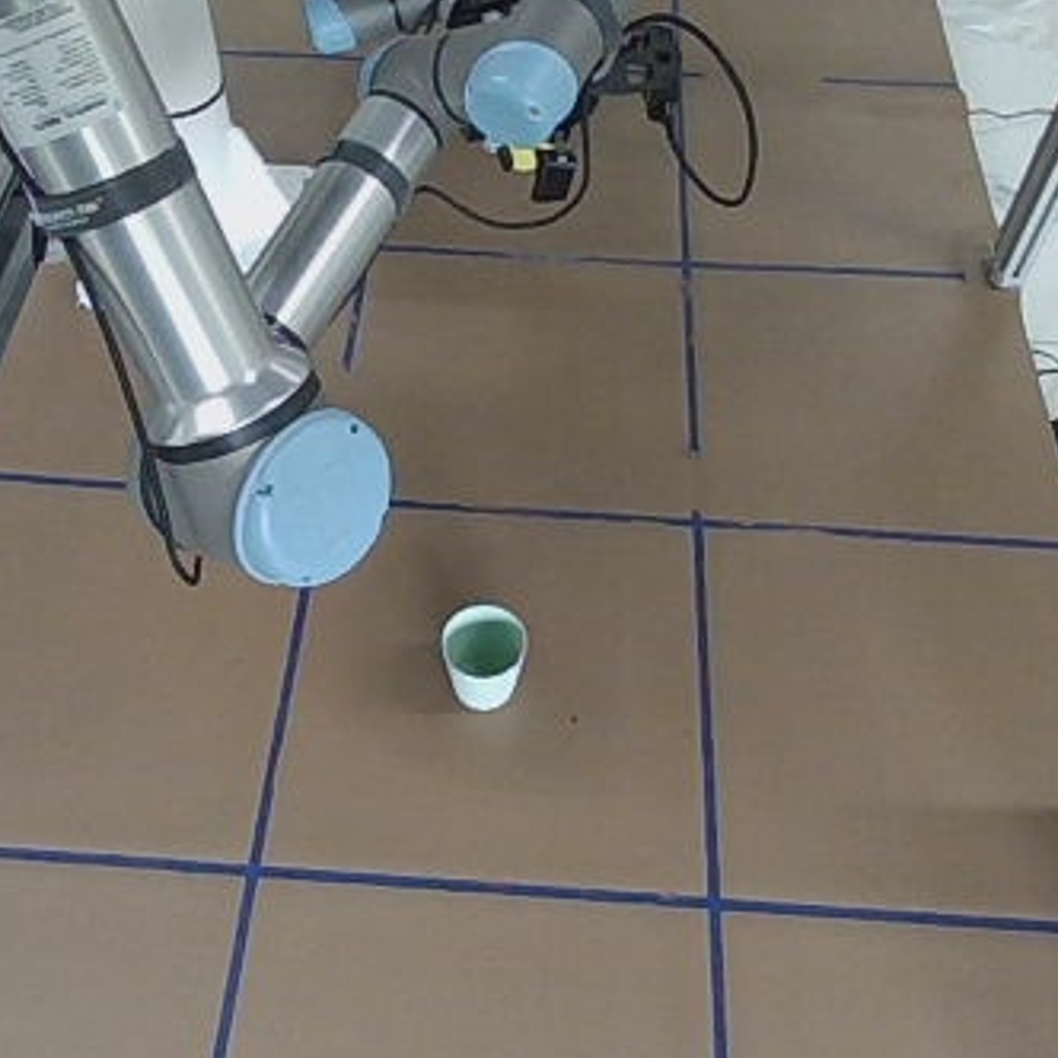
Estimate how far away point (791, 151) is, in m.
1.601
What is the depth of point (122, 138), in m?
0.644
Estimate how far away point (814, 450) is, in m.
1.296
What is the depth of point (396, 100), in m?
0.950
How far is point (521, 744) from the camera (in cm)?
109.3
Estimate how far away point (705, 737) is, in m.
1.097
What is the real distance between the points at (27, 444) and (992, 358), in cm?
110.7
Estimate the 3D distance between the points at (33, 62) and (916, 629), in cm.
93.0
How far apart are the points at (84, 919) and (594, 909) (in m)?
0.434
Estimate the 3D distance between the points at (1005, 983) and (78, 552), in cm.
95.4
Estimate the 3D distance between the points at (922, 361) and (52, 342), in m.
1.020
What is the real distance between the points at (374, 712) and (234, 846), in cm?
17.6
